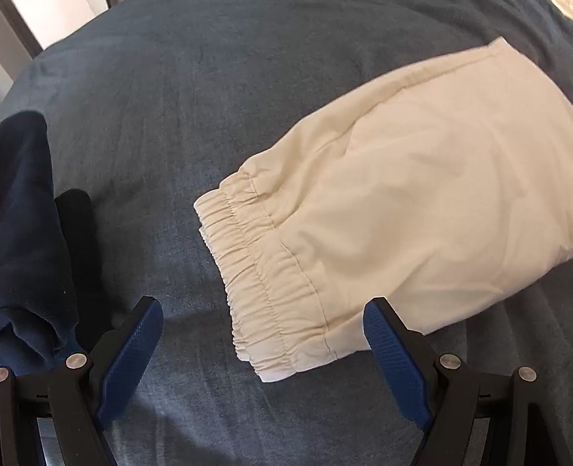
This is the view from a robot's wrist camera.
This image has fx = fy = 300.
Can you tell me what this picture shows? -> A cream garment with a ribbed edge lies on a dark blue-grey fabric surface, with two dark gripper fingers reaching in from the bottom and a navy item at the left.
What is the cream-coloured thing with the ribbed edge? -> It looks like a piece of clothing, with a ribbed band along one end.
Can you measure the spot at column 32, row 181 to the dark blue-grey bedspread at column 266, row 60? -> My estimate is 270 mm.
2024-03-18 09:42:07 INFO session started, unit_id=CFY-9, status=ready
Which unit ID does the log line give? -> The unit ID is CFY-9.
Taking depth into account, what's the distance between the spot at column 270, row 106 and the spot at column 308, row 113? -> Around 37 mm.
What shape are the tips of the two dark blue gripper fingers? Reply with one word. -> Rounded
